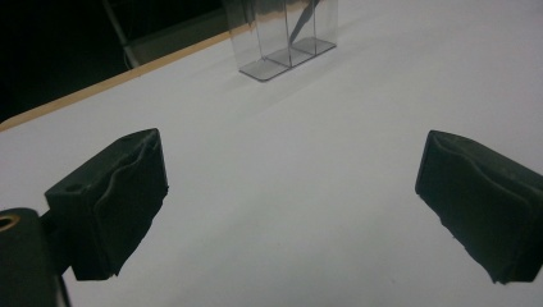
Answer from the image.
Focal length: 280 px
> From where this photo was taken, how far away is the surface at (370,41)?
Roughly 36.7 centimetres from the viewpoint.
> Quick one: depth of the surface at (231,150)?
Looks like 23.9 centimetres.
> Can you tell how far the surface at (140,279) is from the camera?
Somewhere near 16.0 centimetres.
> Which one's nearer, the surface at (164,85) or the surface at (304,99)?
The nearer one is the surface at (304,99).
> Find the distance between the surface at (515,278) and the camera.
Estimated at 6.5 centimetres.
